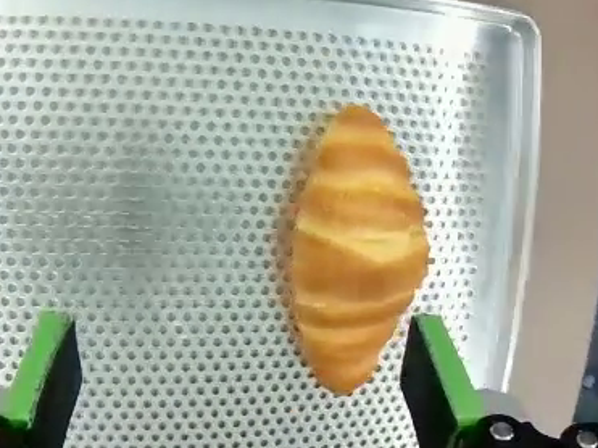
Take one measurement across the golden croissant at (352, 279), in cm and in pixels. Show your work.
Real size ≈ 14.6 cm
Edges: (347, 396), (361, 104)
Size in pixels = √((361 - 347)² + (396 - 104)²) = 292 px
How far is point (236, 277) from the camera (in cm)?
29.3
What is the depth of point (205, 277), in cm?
29.0
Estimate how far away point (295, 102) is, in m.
0.294
